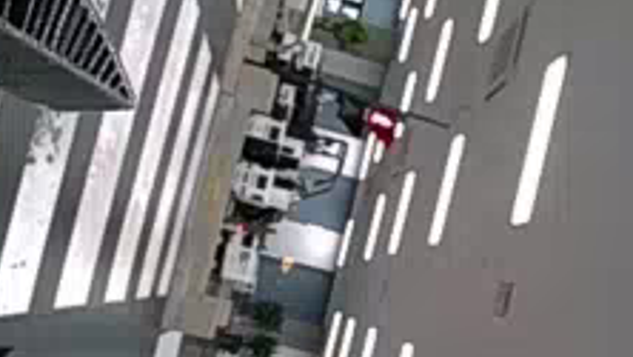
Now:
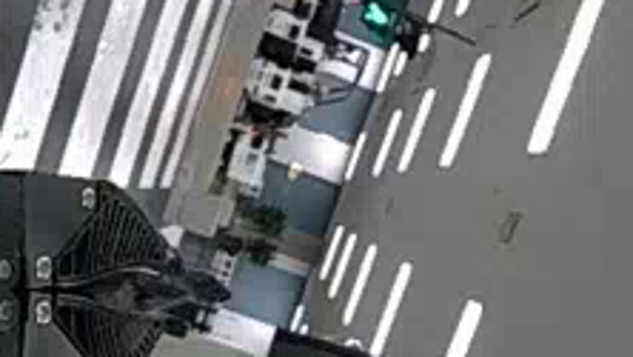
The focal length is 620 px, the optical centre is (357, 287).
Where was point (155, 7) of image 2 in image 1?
[140, 128]
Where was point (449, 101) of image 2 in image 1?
[429, 181]
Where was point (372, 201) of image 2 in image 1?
[366, 285]
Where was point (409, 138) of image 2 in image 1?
[395, 220]
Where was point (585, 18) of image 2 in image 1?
[549, 93]
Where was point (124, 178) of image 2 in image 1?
[120, 292]
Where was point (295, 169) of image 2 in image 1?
[287, 262]
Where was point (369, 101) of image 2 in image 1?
[353, 189]
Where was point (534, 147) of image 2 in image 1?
[517, 218]
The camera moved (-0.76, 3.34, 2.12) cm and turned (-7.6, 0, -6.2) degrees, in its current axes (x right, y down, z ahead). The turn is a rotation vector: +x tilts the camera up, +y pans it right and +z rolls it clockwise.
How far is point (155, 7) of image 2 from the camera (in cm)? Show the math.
Match in image 1: (140, 128)
Lens distortion: small
Without the rotation = (140, 128) rotated by (7.6, 0, 6.2) degrees = (154, 13)
Parallax in y = 13 - 7 = 6 px, too small to triangulate
Depth by eye ≈ 340.5 cm
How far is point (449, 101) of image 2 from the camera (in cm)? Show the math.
Match in image 1: (429, 181)
Lens distortion: small
Without the rotation = (429, 181) rotated by (7.6, 0, 6.2) degrees = (447, 103)
Parallax in x = 447 - 449 = -2 px, too small to triangulate
Depth by eye ≈ 660.7 cm
